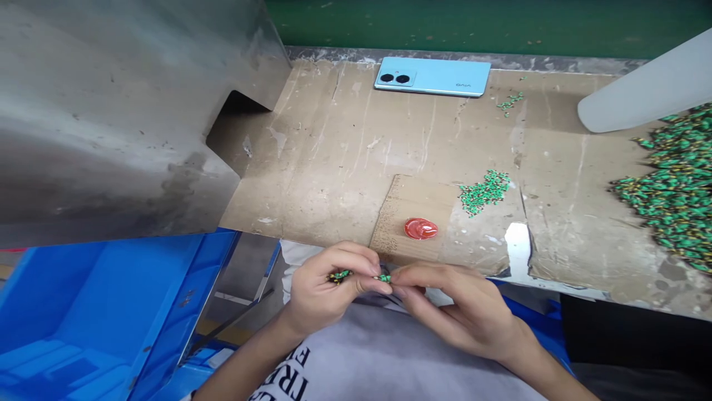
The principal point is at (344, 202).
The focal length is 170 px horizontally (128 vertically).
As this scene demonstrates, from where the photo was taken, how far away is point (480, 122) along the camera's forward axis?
0.26 m

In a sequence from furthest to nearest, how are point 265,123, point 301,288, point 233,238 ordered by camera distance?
point 233,238, point 265,123, point 301,288

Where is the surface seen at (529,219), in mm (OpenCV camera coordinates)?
(243, 30, 228)

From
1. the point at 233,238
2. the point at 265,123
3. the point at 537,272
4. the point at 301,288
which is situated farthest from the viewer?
the point at 233,238

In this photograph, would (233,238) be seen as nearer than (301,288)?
No

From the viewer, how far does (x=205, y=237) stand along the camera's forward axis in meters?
0.40

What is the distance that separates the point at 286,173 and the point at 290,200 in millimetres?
57

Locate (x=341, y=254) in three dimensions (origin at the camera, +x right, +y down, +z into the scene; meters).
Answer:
(-0.003, 0.058, 0.144)

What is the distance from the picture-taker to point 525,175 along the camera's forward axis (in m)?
0.24

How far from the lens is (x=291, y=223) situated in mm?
259

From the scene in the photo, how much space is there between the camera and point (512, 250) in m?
0.22

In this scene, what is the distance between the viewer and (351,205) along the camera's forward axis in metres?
0.26

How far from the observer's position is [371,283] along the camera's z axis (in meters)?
0.15

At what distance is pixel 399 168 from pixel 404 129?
0.09 m

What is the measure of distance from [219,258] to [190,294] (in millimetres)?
119

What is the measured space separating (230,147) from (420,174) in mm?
312

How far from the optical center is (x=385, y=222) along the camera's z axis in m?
0.24

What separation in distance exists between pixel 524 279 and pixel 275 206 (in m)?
0.36

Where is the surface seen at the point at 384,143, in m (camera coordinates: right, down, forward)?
(0.061, -0.117, 0.266)

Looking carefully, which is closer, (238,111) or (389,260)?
(389,260)

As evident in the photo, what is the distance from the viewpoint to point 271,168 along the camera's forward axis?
0.28 meters

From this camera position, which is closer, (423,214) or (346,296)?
(346,296)

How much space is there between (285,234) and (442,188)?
0.24 meters
